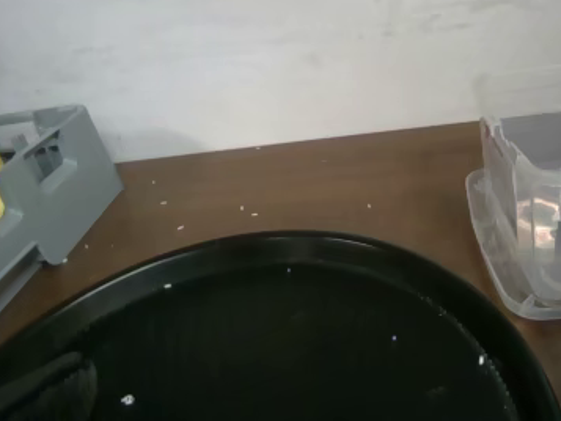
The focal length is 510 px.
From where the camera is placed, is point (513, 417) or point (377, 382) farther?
point (377, 382)

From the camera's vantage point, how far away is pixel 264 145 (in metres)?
0.650

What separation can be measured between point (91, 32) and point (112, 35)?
24mm

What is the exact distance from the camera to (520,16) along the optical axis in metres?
0.519

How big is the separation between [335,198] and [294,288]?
0.138 m

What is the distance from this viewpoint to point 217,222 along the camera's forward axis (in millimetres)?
507

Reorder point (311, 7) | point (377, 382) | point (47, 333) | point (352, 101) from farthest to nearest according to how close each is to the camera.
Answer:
1. point (352, 101)
2. point (311, 7)
3. point (47, 333)
4. point (377, 382)

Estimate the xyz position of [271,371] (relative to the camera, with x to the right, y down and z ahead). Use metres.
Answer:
(-0.005, 0.100, 0.323)

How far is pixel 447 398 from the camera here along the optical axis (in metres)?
0.275

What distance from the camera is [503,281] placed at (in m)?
0.339

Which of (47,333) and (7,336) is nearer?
(47,333)

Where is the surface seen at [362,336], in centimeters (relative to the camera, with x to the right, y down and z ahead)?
(5.4, 8.2, 32.9)

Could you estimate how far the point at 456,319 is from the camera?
31.9cm

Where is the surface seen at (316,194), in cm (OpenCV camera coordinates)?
(3.8, -1.7, 51.3)

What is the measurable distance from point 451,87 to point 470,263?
27.7cm

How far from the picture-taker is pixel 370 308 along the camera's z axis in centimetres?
34.8

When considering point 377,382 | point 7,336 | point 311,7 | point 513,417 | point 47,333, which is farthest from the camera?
point 311,7

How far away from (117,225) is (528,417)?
42.3cm

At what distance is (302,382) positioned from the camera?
0.310 meters

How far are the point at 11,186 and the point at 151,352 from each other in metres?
0.205

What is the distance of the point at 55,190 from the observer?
0.509 meters

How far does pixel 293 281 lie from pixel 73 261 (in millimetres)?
227
